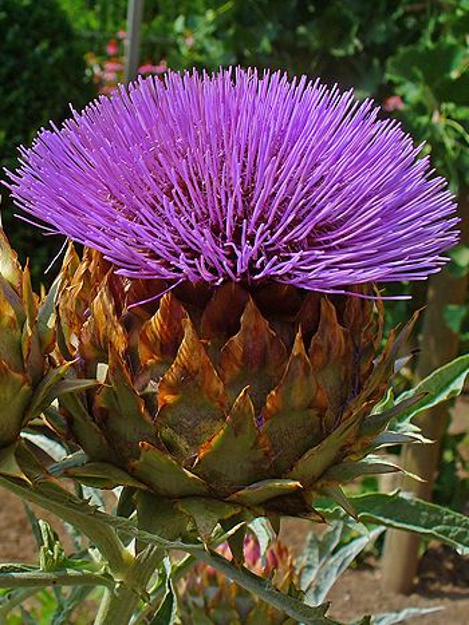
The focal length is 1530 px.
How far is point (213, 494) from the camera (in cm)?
43.8
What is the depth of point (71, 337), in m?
0.45
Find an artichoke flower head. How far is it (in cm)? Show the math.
Pixel: (231, 287)
Endpoints: (207, 536), (243, 70)
Apparent span = √((243 - 207)² + (536 - 70)²) = 467 px
True span ≈ 13.8 cm
Depth = focal length × true span / apparent span = 1530 × 13.8 / 467 = 45.2 cm
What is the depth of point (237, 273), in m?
0.45
